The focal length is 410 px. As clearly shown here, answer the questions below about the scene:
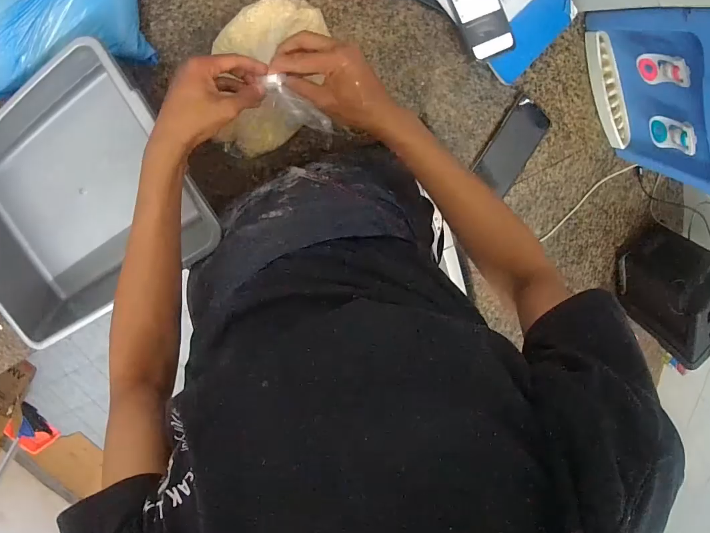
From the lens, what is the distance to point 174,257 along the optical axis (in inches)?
14.86

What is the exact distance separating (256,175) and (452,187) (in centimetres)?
28.8

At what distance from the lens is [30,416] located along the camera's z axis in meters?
1.672

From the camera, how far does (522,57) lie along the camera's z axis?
1.785 ft

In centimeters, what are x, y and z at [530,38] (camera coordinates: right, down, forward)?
(29.5, -33.8, 53.1)

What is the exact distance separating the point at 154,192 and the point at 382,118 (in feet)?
0.785

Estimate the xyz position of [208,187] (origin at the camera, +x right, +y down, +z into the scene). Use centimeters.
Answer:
(-20.4, -11.0, 54.3)

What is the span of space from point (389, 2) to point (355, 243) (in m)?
0.368

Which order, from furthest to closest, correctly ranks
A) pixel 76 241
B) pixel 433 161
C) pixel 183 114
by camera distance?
1. pixel 76 241
2. pixel 433 161
3. pixel 183 114

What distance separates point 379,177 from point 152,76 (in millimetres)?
332

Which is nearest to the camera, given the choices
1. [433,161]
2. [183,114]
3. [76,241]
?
[183,114]

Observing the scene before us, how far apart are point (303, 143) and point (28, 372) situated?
203.9cm

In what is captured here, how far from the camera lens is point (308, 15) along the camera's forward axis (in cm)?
43.1

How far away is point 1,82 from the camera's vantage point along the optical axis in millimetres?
373

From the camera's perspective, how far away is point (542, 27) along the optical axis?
528 mm

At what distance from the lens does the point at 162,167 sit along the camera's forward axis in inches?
14.02

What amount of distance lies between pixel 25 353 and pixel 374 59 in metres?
0.851

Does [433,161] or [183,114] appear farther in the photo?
[433,161]

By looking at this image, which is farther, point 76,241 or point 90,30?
point 76,241

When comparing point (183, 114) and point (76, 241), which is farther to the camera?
point (76, 241)

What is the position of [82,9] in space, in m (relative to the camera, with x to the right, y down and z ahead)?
(-0.325, -0.319, 0.352)

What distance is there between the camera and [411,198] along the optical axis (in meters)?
0.462

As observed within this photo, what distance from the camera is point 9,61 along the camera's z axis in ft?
1.146
